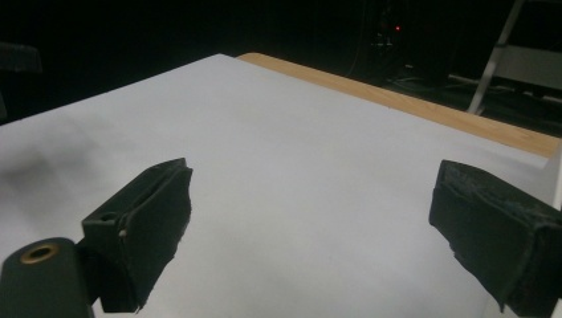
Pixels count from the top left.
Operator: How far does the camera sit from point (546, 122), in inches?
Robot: 59.7 in.
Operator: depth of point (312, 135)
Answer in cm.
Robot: 37.5 cm.
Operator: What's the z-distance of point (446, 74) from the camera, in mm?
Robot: 1555 mm.
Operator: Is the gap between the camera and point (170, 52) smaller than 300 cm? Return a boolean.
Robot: True
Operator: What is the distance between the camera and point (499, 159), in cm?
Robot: 32.5 cm.
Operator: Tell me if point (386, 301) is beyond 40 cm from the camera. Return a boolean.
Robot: False
